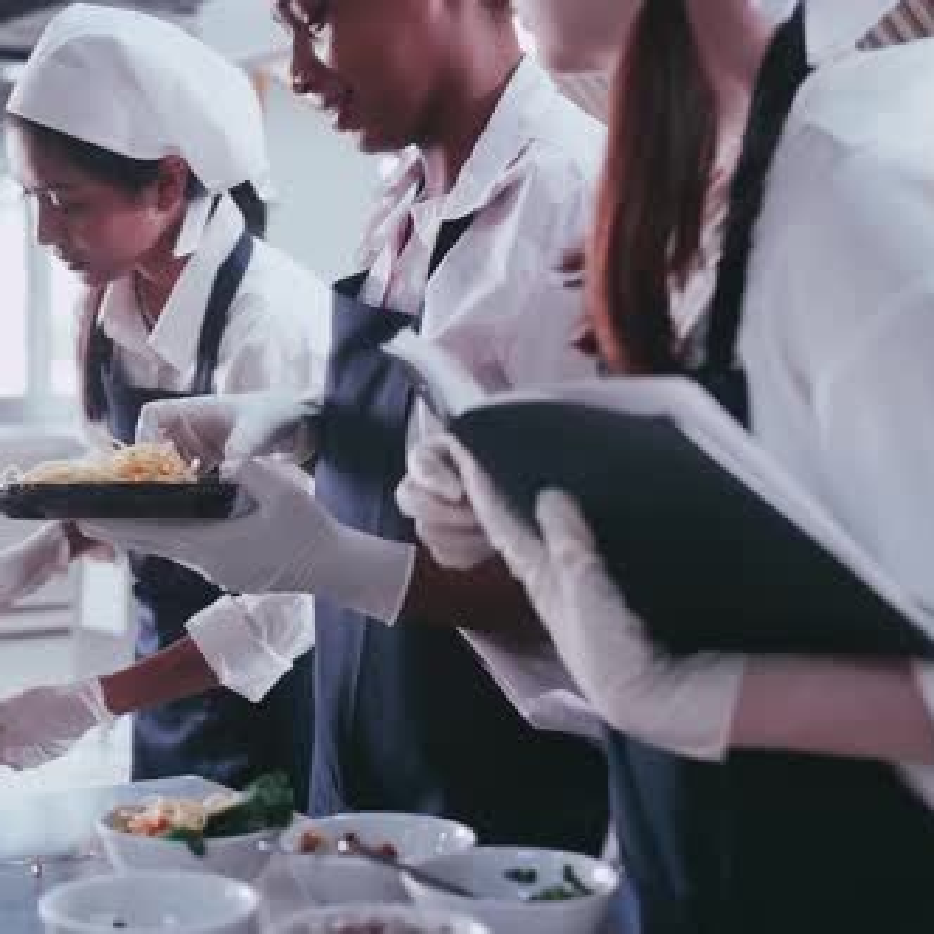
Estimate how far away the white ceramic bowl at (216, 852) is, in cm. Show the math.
Edges: (97, 834), (275, 851)
Real span ≈ 14.9 cm
Span in the image = sqrt((275 - 97)^2 + (851 - 834)^2) = 179 px
Focal length ≈ 1730 px
Depth = focal length * real span / span in the image = 1730 * 14.9 / 179 = 144.0 cm
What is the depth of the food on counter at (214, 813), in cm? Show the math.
Edges: (111, 825), (291, 782)
Real span ≈ 16.0 cm
Span in the image = sqrt((291 - 111)^2 + (825 - 782)^2) = 185 px
Depth = focal length * real span / span in the image = 1730 * 16.0 / 185 = 149.6 cm
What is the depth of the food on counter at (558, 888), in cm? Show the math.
Edges: (504, 874), (594, 892)
Real span ≈ 7.1 cm
Span in the image = sqrt((594 - 504)^2 + (892 - 874)^2) = 92 px
Depth = focal length * real span / span in the image = 1730 * 7.1 / 92 = 133.5 cm
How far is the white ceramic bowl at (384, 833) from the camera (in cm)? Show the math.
Edges: (280, 851), (476, 844)
Real span ≈ 16.4 cm
Span in the image = sqrt((476 - 280)^2 + (851 - 844)^2) = 196 px
Depth = focal length * real span / span in the image = 1730 * 16.4 / 196 = 144.8 cm
